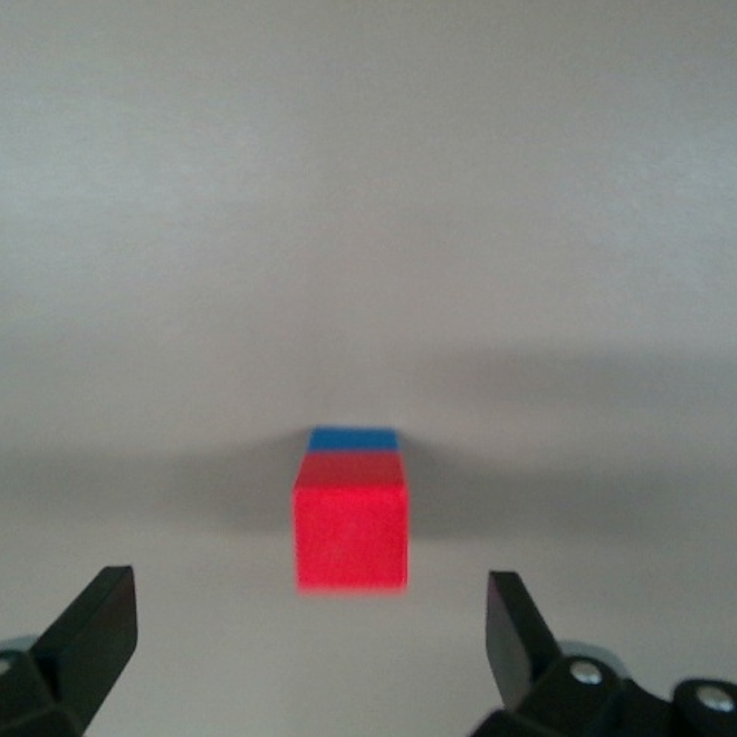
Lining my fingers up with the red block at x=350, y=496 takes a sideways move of 1 centimetre to the right.
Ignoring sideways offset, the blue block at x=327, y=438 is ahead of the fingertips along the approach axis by 17 centimetres.
